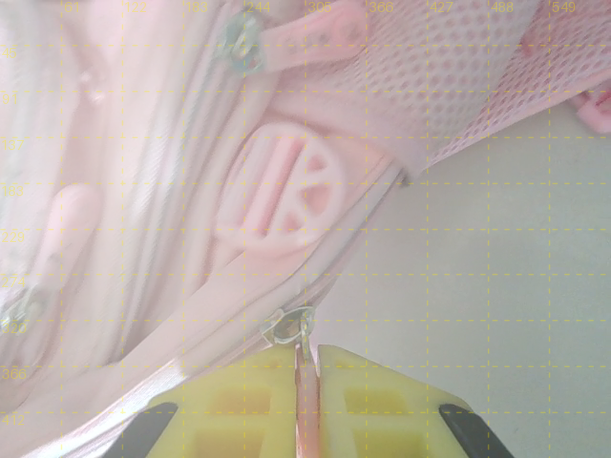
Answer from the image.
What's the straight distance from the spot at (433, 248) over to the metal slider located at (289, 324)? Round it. 8 cm
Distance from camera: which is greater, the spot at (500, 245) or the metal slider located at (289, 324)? the spot at (500, 245)
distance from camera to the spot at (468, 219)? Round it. 14 cm
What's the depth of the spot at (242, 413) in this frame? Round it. 7 cm
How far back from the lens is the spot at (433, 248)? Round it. 15 cm
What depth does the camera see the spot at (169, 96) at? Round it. 11 cm
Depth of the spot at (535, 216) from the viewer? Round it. 14 cm
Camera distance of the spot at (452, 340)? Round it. 15 cm
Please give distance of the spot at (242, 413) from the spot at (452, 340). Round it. 10 cm
